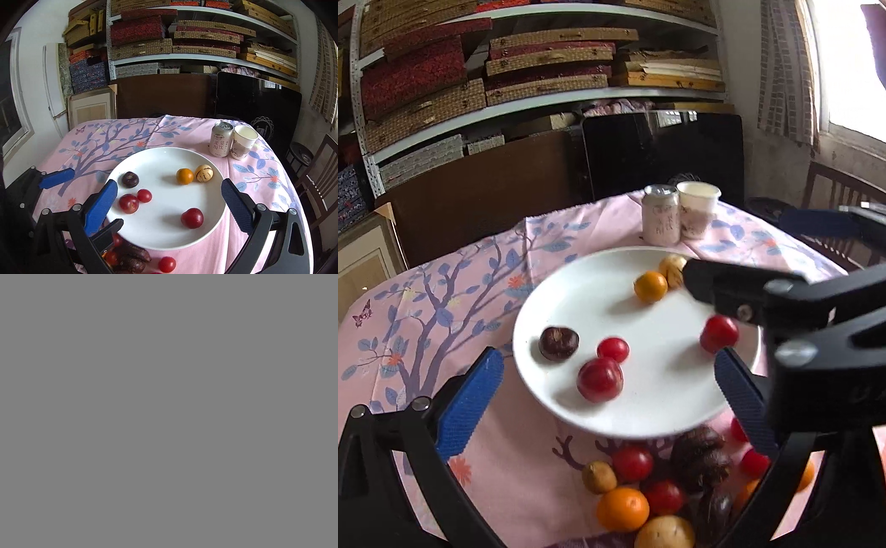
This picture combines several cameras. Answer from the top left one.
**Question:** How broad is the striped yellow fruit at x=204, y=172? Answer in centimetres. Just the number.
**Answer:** 4.2

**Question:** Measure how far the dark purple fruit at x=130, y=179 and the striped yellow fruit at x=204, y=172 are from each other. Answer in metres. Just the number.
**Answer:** 0.164

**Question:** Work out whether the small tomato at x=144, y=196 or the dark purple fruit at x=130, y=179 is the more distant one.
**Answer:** dark purple fruit

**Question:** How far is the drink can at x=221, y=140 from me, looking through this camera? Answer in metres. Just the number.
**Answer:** 0.330

